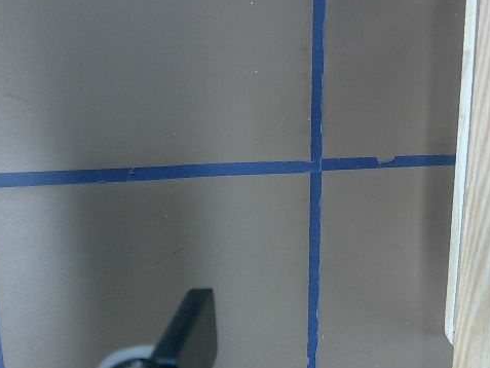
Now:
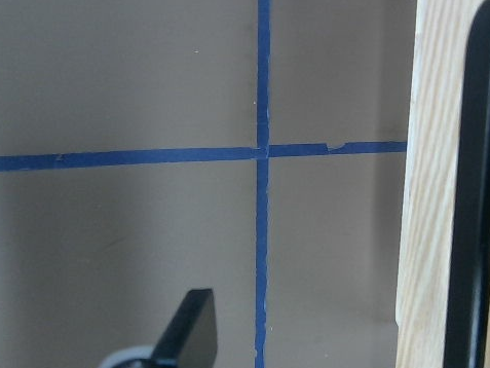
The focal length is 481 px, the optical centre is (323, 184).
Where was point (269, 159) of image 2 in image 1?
[322, 173]
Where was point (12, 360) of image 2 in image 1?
[85, 359]
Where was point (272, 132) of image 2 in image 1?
[325, 146]
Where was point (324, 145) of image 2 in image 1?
[374, 159]
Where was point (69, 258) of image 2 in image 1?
[138, 265]
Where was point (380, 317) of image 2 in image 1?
[430, 328]
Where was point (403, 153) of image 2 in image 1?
[451, 167]
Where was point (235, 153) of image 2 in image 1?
[290, 167]
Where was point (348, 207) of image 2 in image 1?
[398, 219]
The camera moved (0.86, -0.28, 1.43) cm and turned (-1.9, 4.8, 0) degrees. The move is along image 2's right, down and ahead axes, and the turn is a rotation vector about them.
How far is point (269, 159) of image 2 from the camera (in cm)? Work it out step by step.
In image 1: (322, 173)
Lens distortion: small
With the camera's turn undone = (322, 173) rotated by (1.9, -4.8, 0) degrees = (282, 157)
Parallax in x = 282 - 269 = 13 px
Pixels from centre = 282 - 323 = -41 px
Depth = (focal length * move right - pixels from centre * move ahead) / parallax = (481 * 0.86 - (-41) * 1.43) / 13 = (413.66 - (-58.63)) / 13 = 472.29 / 13 = 36.3 cm
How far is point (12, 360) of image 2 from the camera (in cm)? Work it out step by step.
In image 1: (85, 359)
Lens distortion: small
With the camera's turn undone = (85, 359) rotated by (1.9, -4.8, 0) degrees = (36, 349)
Parallax in x = 36 - 12 = 24 px
Pixels from centre = 36 - 323 = -287 px
Depth = (focal length * move right - pixels from centre * move ahead) / parallax = (481 * 0.86 - (-287) * 1.43) / 24 = (413.66 - (-410.41)) / 24 = 824.07 / 24 = 34.3 cm
